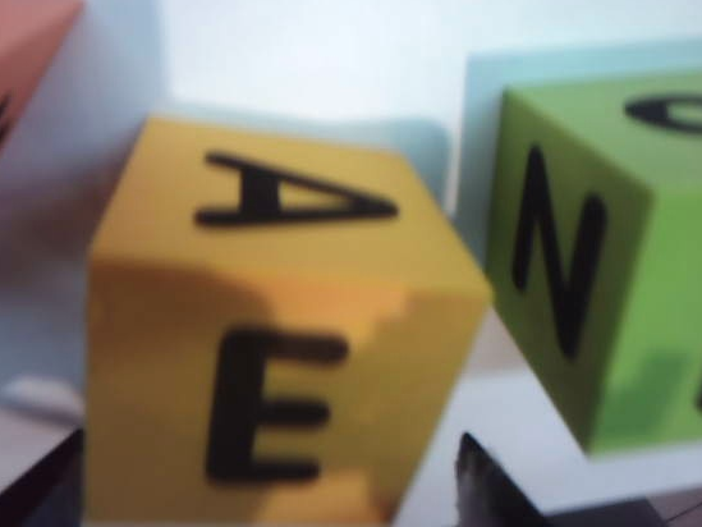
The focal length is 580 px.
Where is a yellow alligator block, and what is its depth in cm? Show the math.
Position in the image: (280, 322)
Edge pixels: (86, 321), (481, 324)
Span in pixels = √((481 - 86)² + (324 - 321)²) = 395 px
Real span ≈ 5.0 cm
Distance = focal length · real span / span in pixels = 580 · 5.0 / 395 = 7.3 cm
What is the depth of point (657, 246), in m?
0.075
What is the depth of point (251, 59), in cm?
10.5
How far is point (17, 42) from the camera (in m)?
0.072
